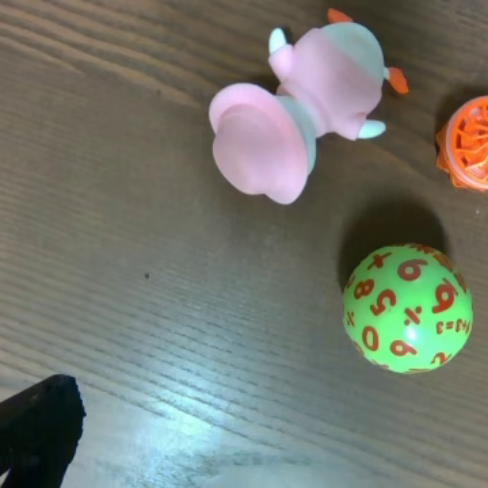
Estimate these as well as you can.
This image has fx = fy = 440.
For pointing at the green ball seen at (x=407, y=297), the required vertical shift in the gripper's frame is down.
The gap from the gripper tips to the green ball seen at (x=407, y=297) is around 122 millimetres.
